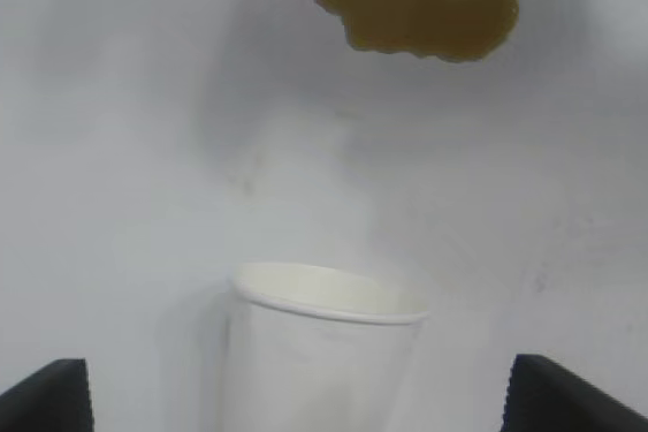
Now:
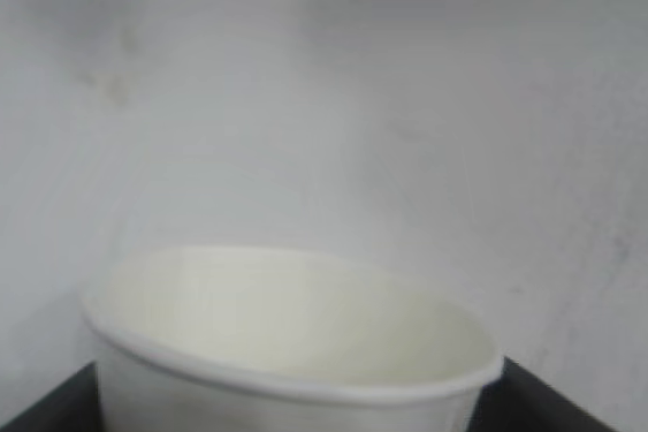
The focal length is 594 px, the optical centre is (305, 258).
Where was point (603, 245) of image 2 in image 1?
[517, 284]
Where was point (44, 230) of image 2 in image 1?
[201, 270]
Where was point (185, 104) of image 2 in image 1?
[285, 201]
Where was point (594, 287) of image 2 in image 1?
[512, 307]
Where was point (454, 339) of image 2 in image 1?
[434, 337]
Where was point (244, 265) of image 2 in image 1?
[313, 292]
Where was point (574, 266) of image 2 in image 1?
[501, 295]
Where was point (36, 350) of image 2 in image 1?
[192, 339]
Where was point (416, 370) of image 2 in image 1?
[412, 355]
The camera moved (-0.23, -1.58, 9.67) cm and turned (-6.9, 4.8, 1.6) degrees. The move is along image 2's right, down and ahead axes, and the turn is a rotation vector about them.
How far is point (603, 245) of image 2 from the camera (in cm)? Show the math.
Match in image 1: (517, 284)
Lens distortion: small
Corrected for the turn = (517, 284) rotated by (6.9, -4.8, -1.6) degrees = (462, 207)
Shift in x = 462 − 603 = -141 px
Pixels from centre = 462 − 305 = 157 px
Depth = (focal length × move right − pixels from centre × move ahead) ÷ shift = (594 × (-0.23) − 157 × 9.67) ÷ (-141) = (-136.62 − 1518.19) ÷ (-141) = -1654.81 ÷ (-141) = 11.7 cm
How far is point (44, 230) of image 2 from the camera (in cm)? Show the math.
Match in image 1: (201, 270)
Lens distortion: small
Corrected for the turn = (201, 270) rotated by (6.9, -4.8, -1.6) degrees = (148, 201)
Shift in x = 148 − 44 = 104 px
Pixels from centre = 148 − 305 = -157 px
Depth = (focal length × move right − pixels from centre × move ahead) ÷ shift = (594 × (-0.23) − (-157) × 9.67) ÷ 104 = (-136.62 − (-1518.19)) ÷ 104 = 1381.57 ÷ 104 = 13.3 cm
